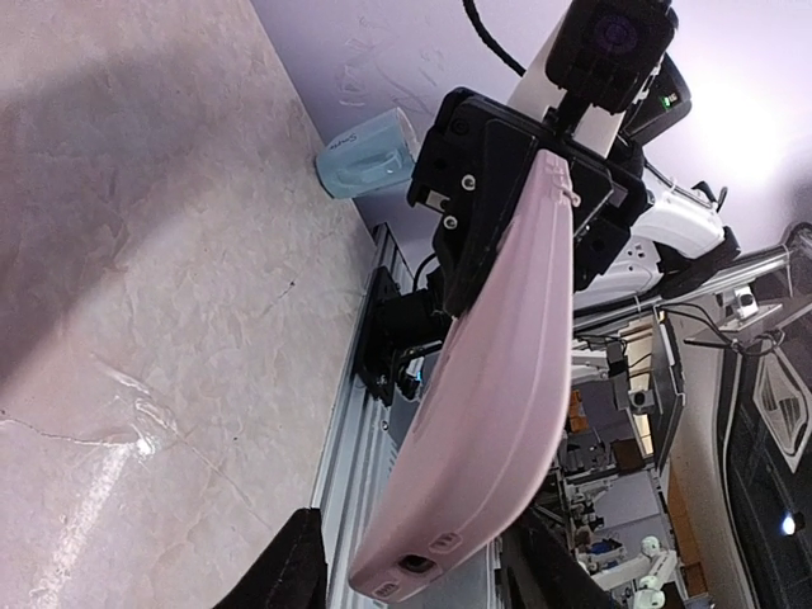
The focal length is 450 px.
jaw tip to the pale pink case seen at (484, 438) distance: 55 millimetres
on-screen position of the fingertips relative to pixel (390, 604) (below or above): above
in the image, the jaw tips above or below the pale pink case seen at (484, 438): below
